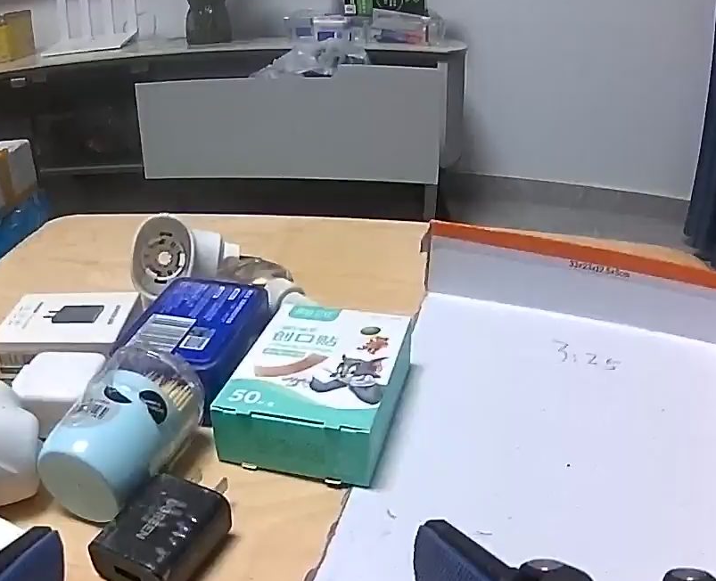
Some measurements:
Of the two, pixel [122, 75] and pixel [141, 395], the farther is pixel [122, 75].
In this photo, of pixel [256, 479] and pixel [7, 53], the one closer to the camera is pixel [256, 479].
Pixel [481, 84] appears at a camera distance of 1.61 m.
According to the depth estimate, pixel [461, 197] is 1.74 m from the camera.
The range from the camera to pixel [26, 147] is 1.30 m.
